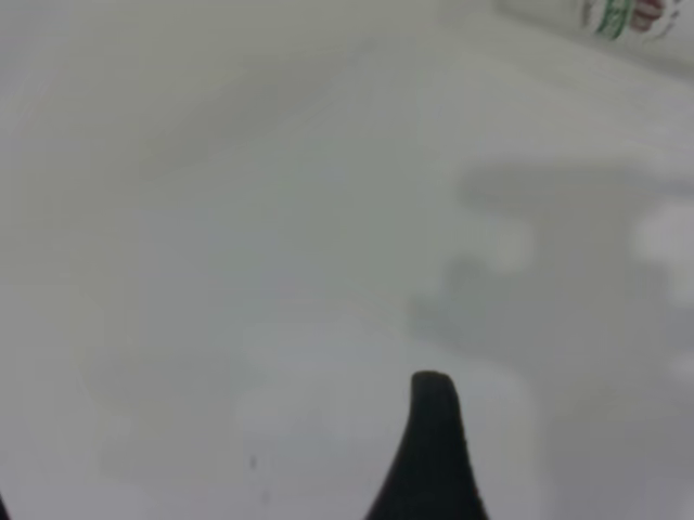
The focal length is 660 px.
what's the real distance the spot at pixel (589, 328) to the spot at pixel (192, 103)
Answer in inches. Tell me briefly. roughly 11.2 in
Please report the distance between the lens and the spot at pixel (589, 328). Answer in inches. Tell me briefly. 14.6 in or so.
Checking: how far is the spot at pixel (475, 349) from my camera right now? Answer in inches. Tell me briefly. 15.4 in.
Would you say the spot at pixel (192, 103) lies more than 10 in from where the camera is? yes
